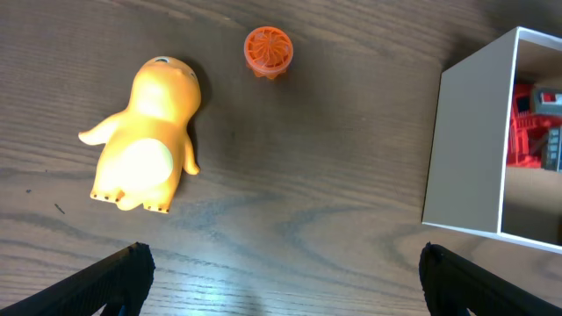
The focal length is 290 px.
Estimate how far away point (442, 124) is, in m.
0.326
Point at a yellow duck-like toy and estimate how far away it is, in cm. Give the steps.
Pixel: (147, 153)
Edge pixels: (137, 205), (141, 69)
Apparent size = √((141 − 137)² + (205 − 69)²) = 136 px
Real size ≈ 11.6 cm
Distance from the camera = focal length × real size / apparent size = 290 × 11.6 / 136 = 24.7 cm
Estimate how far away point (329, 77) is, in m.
0.329
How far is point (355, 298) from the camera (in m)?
0.301
